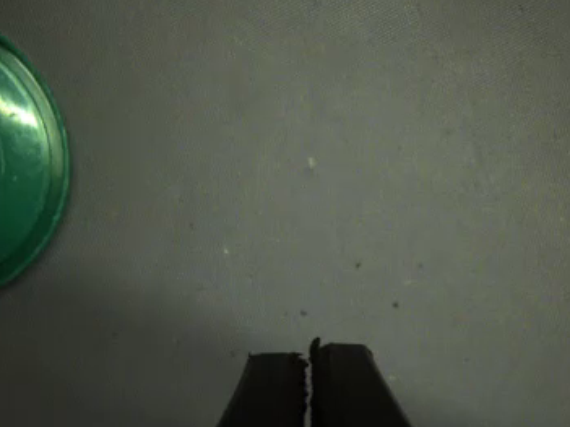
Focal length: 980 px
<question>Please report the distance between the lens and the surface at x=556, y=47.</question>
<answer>27.6 cm</answer>
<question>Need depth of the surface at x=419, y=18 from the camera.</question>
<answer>27.6 cm</answer>
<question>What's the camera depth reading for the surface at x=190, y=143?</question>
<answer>27.9 cm</answer>
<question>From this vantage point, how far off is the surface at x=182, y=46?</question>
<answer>27.7 cm</answer>
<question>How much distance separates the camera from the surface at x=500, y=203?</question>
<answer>27.9 cm</answer>
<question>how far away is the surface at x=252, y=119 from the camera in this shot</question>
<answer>27.9 cm</answer>
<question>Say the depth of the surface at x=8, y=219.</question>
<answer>27.9 cm</answer>
